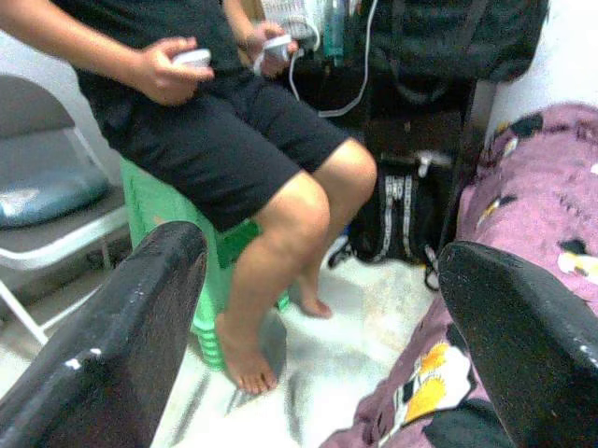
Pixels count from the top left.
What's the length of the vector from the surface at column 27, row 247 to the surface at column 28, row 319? about 19.7 centimeters
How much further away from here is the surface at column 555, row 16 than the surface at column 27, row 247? about 31.1 centimeters
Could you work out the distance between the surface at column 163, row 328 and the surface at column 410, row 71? about 105.7 centimeters
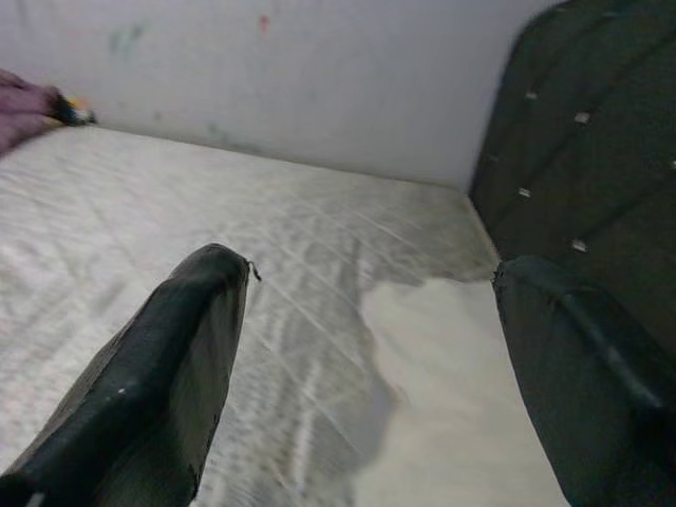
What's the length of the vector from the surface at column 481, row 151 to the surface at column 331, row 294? about 74.6 centimeters
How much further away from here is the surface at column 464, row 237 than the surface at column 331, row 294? about 28.3 centimeters
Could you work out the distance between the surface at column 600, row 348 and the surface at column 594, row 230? about 67.2 centimeters
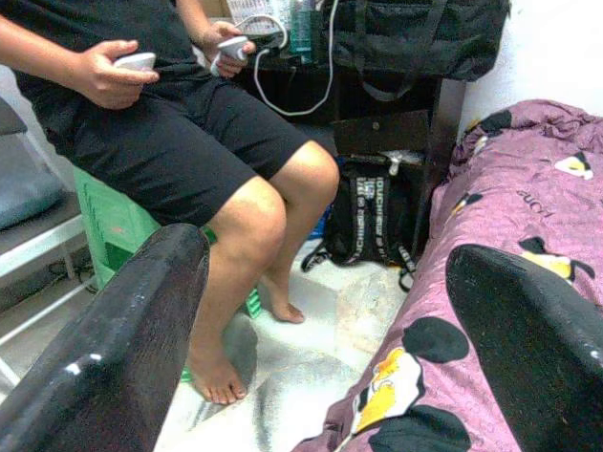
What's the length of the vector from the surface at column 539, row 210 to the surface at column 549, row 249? about 15.5 centimeters
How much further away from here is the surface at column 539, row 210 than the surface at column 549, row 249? about 12.1 centimeters
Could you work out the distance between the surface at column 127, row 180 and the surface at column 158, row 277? about 67.0 centimeters
